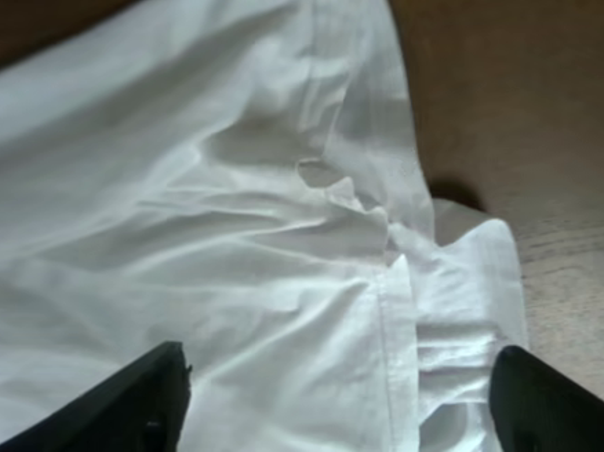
Is the white fabric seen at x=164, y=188 beyond where the jaws end up after a 30cm advance along their pointing direction? (Y/N)
N
Is the white fabric right of the gripper or left of it?
It's left for the white fabric.
